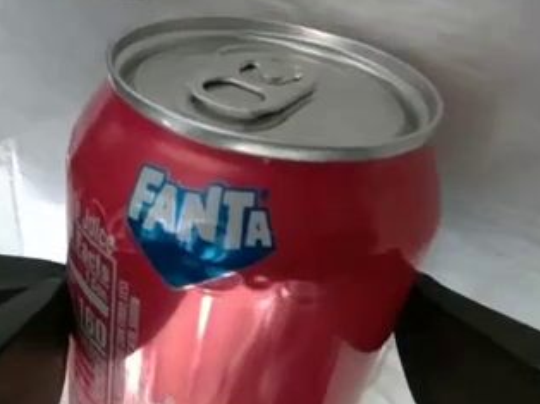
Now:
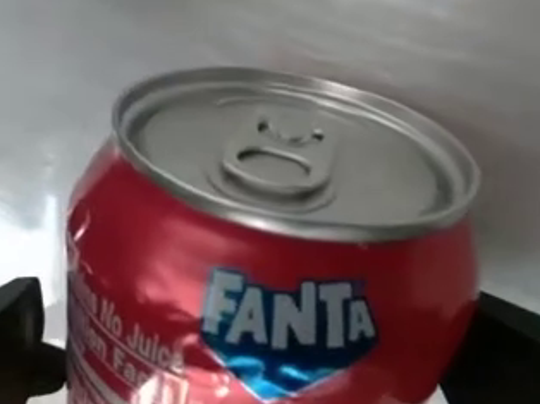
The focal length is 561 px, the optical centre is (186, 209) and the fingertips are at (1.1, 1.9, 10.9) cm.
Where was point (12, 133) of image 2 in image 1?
[37, 106]
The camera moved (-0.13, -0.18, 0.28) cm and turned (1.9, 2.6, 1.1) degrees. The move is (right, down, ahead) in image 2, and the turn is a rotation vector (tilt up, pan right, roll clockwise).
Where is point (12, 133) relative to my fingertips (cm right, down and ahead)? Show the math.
Same point in image 1: (37, 106)
Lens distortion: small
Corrected for the turn = (37, 106) rotated by (-1.9, -2.6, -1.1) degrees = (8, 127)
Shift in y = 127 - 133 = -6 px, too small to triangulate
Depth by eye ~ 17.4 cm
Right of the camera = (x - centre x) * depth / focal length = (12 - 186) * 17.4 / 561 = -5.4 cm
Down from the camera = (y - centre y) * depth / focal length = (133 - 209) * 17.4 / 561 = -2.4 cm
Offset = (right, down, depth) - fingertips = (-5.4, -2.4, 17.4) - (1.1, 1.9, 10.9) = (-6.5, -4.3, 6.5) cm
If I closed now, would that point be between the fingertips? no
